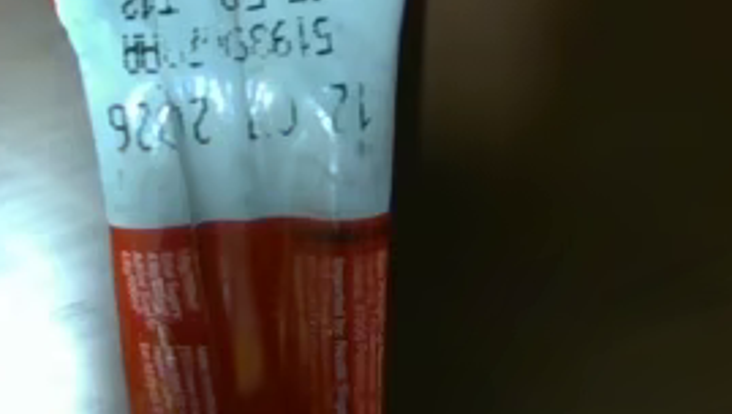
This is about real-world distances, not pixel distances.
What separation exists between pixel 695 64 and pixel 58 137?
6.5 cm

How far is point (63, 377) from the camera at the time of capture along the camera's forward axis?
0.095m

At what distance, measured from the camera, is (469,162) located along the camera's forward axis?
93mm

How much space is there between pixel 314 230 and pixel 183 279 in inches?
0.55

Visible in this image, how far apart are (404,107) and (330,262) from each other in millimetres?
18

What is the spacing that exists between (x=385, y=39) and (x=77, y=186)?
0.116 feet

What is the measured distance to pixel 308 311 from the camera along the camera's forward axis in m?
0.088

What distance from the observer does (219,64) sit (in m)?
0.084

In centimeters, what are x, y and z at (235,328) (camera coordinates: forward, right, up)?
(8.8, -1.3, -1.2)

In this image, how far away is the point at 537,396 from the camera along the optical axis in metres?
0.100

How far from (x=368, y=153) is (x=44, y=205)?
1.37 inches

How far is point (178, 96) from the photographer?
84 millimetres

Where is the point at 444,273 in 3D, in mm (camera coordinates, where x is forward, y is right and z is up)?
(96, 8, -7)

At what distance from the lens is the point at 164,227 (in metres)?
0.086

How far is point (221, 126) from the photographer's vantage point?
85 millimetres

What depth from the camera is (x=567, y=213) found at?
0.313 ft

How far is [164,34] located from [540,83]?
0.125 ft

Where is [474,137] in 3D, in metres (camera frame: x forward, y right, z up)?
(0.093, 0.011, 0.007)
